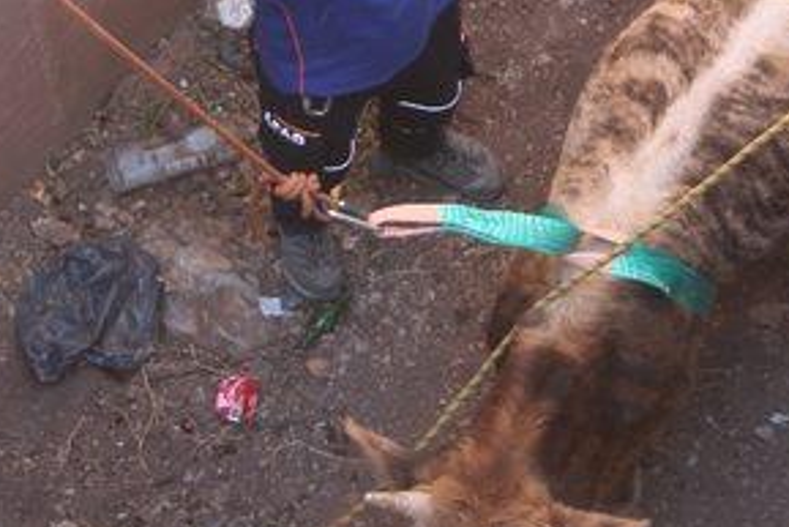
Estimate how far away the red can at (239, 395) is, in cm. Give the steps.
Edges: (235, 371), (235, 425)
Real span: about 16.4 cm
Apparent span = 425 - 371 = 54 px
Focal length: about 1740 px
Distance = focal length * real span / apparent span = 1740 * 16.4 / 54 = 528.4 cm
